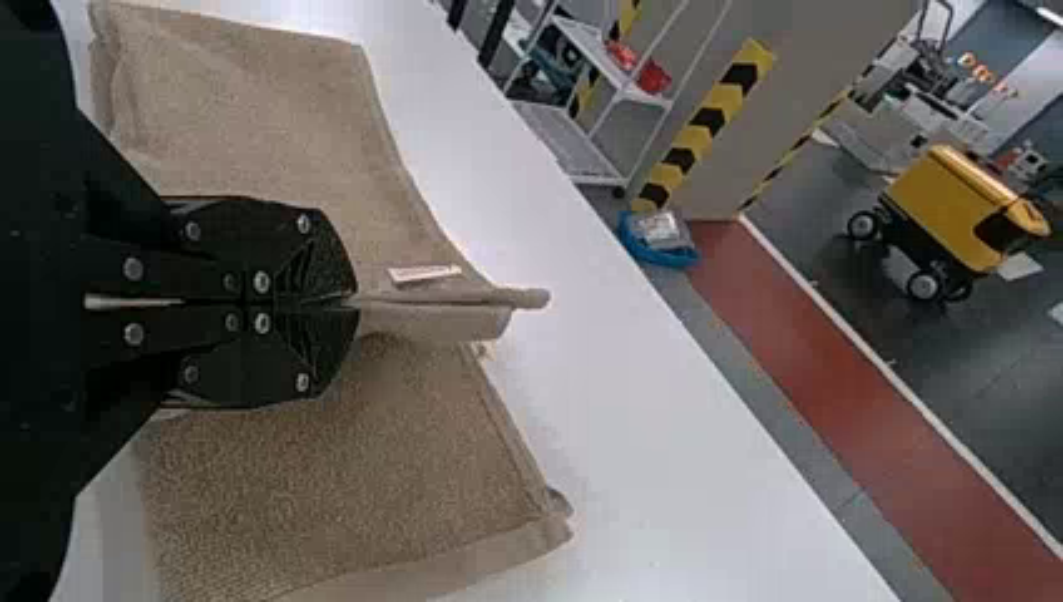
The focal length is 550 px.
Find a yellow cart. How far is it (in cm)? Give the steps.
Location: (951, 216)
Endpoints: (903, 176), (987, 273)
Apparent size = sqrt((987 - 903)^2 + (273 - 176)^2) = 128 px
True size: about 73.5 cm
Depth = focal length * true size / apparent size = 550 * 73.5 / 128 = 315.8 cm
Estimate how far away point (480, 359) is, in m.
0.325
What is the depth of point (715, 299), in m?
2.254
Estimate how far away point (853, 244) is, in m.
3.561
